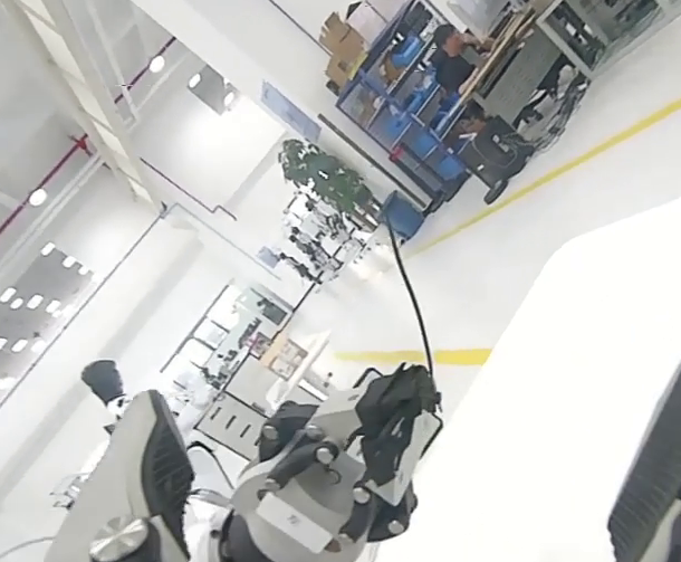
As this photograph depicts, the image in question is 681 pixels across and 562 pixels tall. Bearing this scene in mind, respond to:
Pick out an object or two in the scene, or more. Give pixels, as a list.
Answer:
- strap [412, 304]

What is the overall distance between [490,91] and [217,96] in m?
4.127

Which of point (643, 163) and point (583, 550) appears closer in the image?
point (583, 550)

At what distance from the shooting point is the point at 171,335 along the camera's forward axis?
6.882m

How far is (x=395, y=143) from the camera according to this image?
492.4 centimetres

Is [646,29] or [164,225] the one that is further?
[164,225]

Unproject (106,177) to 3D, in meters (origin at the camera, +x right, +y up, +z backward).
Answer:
(-2.990, 1.266, -7.308)

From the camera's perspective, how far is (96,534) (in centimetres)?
8.5

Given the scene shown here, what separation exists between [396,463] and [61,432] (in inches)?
290.45

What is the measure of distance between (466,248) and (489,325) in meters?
1.353

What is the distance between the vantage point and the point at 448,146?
14.784 ft

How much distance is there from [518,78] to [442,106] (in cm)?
80.6

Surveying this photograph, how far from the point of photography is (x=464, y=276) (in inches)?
132.96

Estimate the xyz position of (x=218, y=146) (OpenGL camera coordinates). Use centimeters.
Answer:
(-150.6, 165.2, -705.0)

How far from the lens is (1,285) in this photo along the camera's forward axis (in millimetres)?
6756

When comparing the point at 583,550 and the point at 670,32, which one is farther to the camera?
the point at 670,32

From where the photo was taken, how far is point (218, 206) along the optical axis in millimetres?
6991

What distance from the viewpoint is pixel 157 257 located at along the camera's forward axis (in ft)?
23.217
